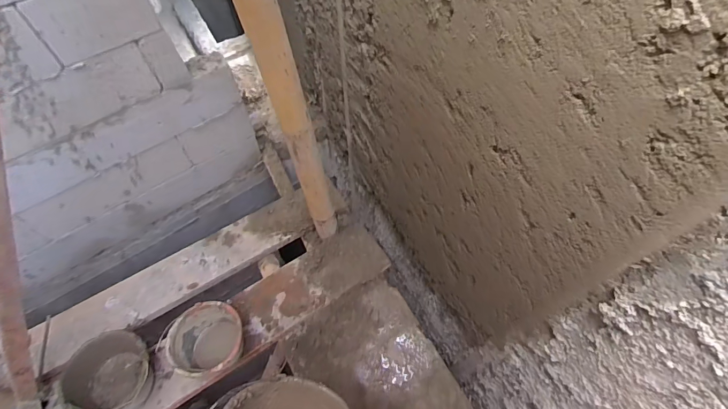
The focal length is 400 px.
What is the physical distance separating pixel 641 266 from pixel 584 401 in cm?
56.6

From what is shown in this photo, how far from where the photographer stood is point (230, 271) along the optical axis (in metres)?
1.556

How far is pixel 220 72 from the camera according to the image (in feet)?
4.902

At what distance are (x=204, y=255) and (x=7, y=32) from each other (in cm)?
86.5

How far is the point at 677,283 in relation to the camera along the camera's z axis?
2.091ft

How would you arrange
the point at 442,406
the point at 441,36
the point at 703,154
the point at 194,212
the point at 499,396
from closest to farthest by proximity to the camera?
1. the point at 703,154
2. the point at 441,36
3. the point at 442,406
4. the point at 499,396
5. the point at 194,212

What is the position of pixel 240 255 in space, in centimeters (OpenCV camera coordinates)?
(-48.3, 20.0, 156.0)

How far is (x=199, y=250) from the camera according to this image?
1.538 meters

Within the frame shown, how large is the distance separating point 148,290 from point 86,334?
221mm

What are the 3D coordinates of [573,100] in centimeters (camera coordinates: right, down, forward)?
(33.3, -16.6, 63.5)

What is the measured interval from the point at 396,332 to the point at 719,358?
0.929 metres

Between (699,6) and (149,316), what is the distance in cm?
162.5

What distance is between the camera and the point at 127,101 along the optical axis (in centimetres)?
132.3

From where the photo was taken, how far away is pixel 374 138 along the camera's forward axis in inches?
58.44

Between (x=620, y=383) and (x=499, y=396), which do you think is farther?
(x=499, y=396)

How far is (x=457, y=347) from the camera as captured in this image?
1.795 meters

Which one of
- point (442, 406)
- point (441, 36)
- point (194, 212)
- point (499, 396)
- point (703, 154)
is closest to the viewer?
point (703, 154)

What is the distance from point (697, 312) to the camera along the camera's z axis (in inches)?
24.85

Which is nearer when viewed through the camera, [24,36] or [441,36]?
[441,36]

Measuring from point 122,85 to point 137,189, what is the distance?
1.469ft

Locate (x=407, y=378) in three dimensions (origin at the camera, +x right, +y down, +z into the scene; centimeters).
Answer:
(14.4, 58.0, 133.1)

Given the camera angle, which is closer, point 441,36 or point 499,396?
point 441,36

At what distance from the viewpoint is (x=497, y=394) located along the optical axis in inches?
62.36
